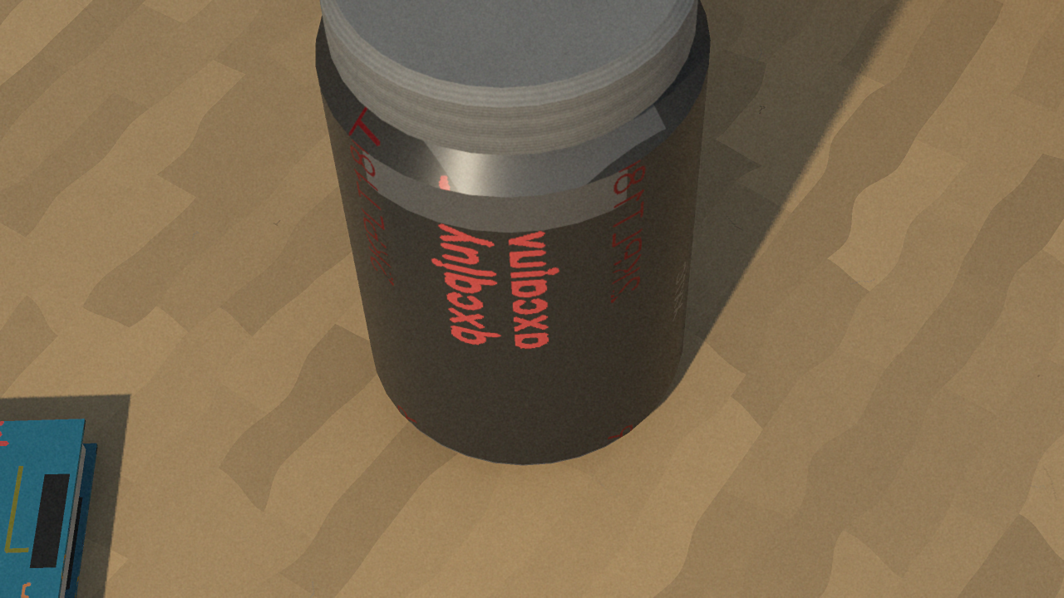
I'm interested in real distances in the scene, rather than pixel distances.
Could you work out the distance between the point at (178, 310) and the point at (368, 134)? around 112 mm
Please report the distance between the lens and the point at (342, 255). around 364 mm
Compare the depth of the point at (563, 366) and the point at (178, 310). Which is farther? the point at (178, 310)
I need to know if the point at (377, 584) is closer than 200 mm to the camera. no
